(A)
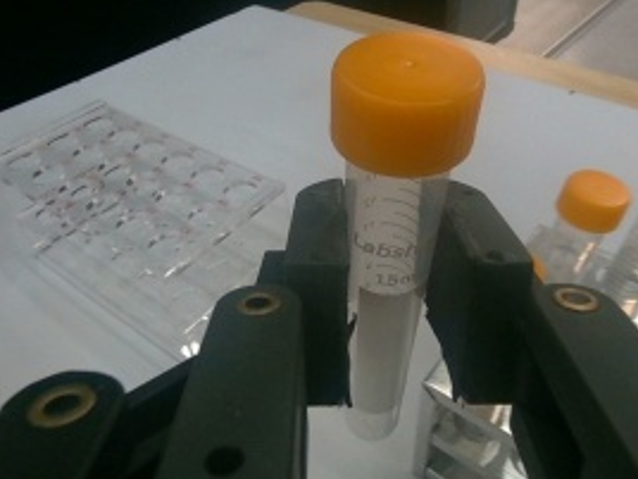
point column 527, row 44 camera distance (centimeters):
214.9
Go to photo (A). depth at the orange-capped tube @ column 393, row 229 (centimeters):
8.1
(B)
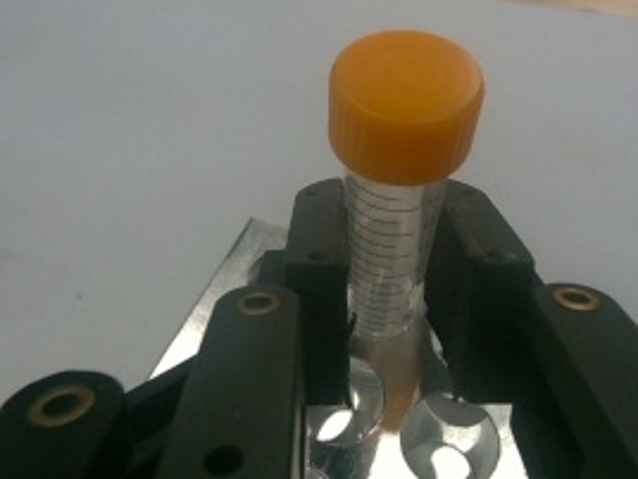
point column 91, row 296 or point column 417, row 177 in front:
point column 417, row 177
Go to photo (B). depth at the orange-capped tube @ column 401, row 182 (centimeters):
6.2
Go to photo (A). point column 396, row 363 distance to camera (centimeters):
10.8
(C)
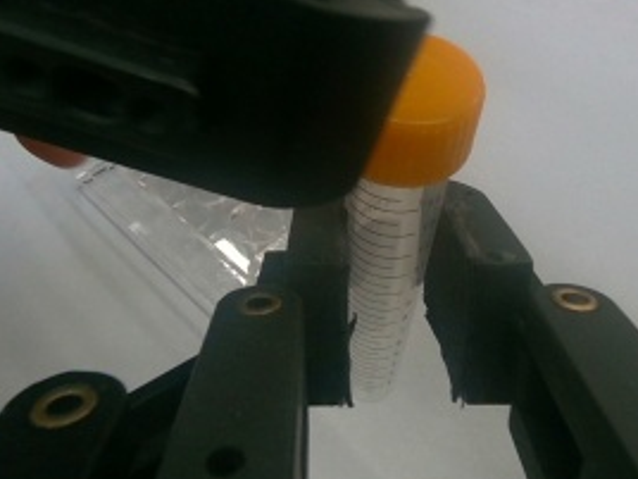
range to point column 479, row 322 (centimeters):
7.6
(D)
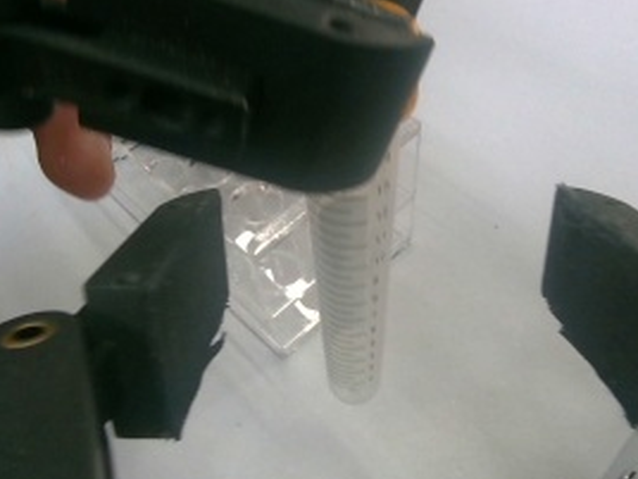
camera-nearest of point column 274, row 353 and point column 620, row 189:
point column 274, row 353
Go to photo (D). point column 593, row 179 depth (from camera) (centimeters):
24.9
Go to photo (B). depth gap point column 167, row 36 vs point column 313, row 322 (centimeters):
26.1
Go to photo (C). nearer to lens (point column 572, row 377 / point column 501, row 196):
point column 572, row 377
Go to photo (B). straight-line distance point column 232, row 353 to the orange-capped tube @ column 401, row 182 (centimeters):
3.0
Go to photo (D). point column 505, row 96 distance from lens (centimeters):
29.1
